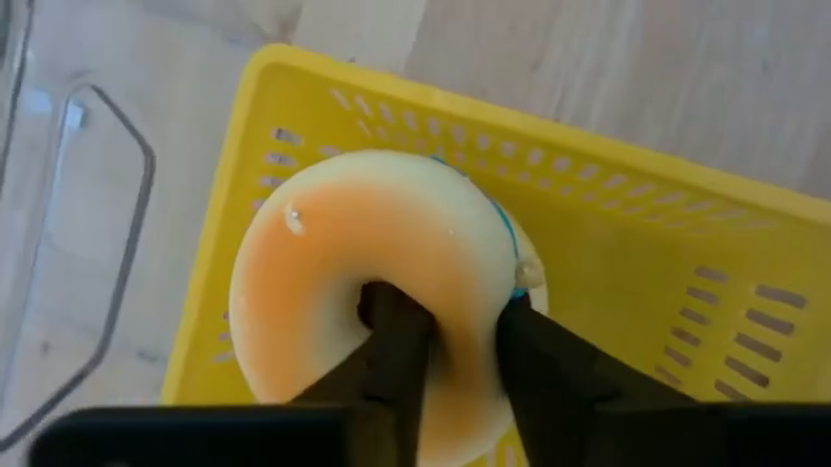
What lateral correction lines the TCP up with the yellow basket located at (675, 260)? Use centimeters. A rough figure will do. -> Approximately 8 centimeters to the right.
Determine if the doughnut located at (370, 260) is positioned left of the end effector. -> yes
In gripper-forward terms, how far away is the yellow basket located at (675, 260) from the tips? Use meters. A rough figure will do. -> About 0.03 meters along the axis.
